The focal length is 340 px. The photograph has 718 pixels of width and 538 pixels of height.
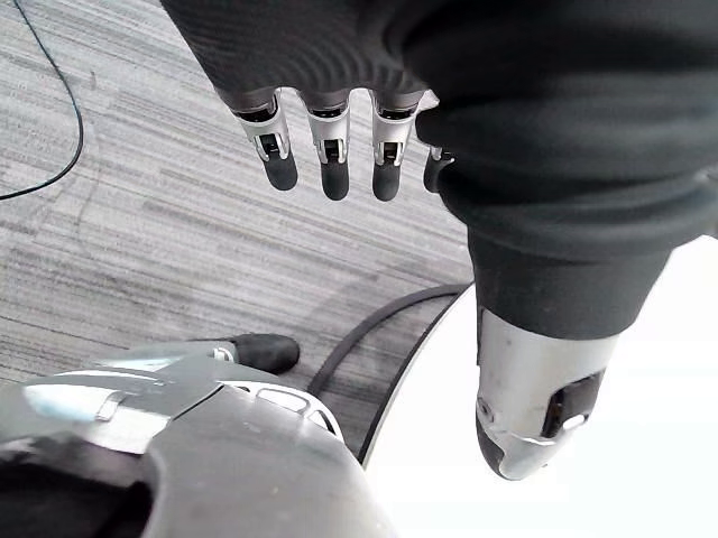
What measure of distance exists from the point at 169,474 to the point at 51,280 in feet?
1.882

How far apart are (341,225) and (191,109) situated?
0.343m

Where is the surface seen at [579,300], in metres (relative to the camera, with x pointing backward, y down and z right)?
(-0.063, 0.004, 0.039)

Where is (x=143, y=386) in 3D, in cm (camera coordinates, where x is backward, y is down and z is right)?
(-16.2, 5.1, -10.7)

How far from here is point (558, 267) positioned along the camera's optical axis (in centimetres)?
6.1

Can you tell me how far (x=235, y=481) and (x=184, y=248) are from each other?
53.9 cm

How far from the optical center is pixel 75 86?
57.5cm

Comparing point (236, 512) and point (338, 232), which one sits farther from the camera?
point (338, 232)

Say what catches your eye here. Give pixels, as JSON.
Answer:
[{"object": "round marble-patterned table", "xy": [661, 472]}]

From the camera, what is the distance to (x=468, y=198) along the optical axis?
6.3 cm

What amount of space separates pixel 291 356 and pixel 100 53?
0.638m

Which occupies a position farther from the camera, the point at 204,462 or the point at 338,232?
the point at 338,232

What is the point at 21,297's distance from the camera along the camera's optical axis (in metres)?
0.486

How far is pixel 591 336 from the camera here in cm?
6.7

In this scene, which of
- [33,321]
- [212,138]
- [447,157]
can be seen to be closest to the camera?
[447,157]

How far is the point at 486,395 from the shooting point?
8.8 centimetres

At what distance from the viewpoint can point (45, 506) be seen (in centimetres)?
9.7

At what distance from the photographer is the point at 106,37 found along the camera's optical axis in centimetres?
60.8
